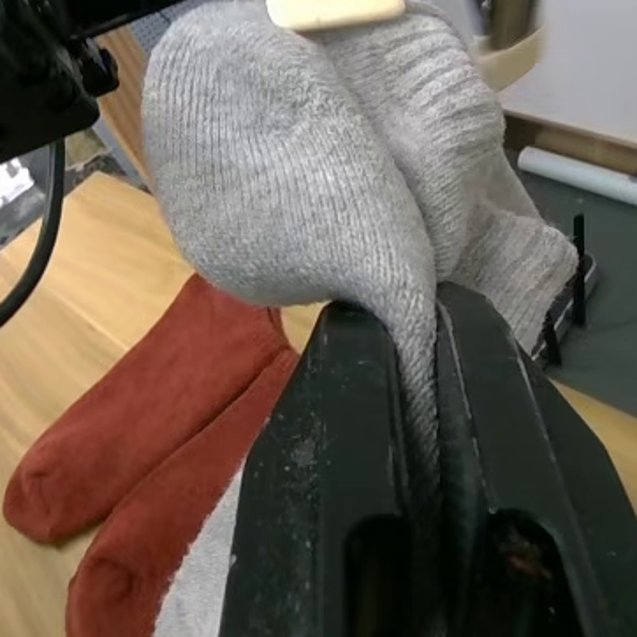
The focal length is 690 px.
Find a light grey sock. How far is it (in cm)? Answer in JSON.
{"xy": [410, 73], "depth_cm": 10.7}
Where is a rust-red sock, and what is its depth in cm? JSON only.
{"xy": [210, 345], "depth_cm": 38.9}
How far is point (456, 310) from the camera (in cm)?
8.3
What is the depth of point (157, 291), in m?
0.451
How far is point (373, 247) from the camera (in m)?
0.084
